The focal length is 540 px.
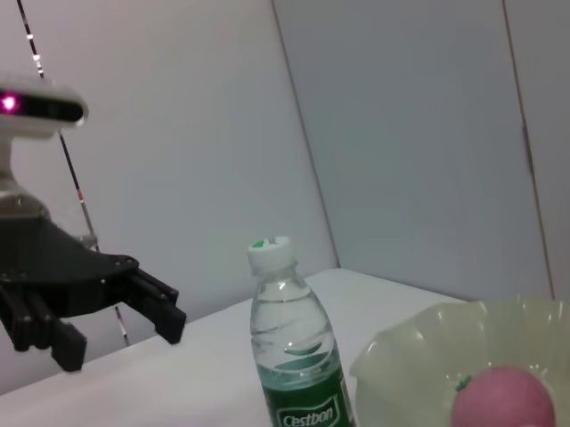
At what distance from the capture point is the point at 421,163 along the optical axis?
638 millimetres

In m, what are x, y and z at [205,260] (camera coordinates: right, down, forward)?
(-0.131, 0.069, 0.826)

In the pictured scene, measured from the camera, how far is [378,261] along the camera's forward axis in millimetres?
788

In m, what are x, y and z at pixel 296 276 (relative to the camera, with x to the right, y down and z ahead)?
(0.004, 0.043, 0.375)

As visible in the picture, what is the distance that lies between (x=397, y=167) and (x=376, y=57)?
137 mm

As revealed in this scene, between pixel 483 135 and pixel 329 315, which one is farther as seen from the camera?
pixel 329 315

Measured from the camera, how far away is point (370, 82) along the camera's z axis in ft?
2.21

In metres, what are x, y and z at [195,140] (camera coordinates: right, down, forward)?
(-0.143, -0.112, 0.807)

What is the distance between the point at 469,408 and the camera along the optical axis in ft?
1.16

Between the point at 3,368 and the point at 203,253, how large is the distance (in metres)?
0.30

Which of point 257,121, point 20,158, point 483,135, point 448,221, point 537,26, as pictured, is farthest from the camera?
point 257,121

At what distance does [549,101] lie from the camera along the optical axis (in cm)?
47.2

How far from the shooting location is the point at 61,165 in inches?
29.22

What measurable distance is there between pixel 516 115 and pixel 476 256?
17.3 cm

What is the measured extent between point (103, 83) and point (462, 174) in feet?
1.64

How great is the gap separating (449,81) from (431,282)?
10.24 inches

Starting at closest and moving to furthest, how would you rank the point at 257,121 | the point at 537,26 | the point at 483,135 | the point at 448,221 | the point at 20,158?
the point at 537,26, the point at 483,135, the point at 448,221, the point at 20,158, the point at 257,121

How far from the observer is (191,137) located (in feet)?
2.64

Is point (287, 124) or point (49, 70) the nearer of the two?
point (49, 70)

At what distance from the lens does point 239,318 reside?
2.519 feet

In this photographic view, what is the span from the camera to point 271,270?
0.36 meters

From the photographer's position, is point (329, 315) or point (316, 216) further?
point (316, 216)

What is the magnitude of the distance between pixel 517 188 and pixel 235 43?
0.48m
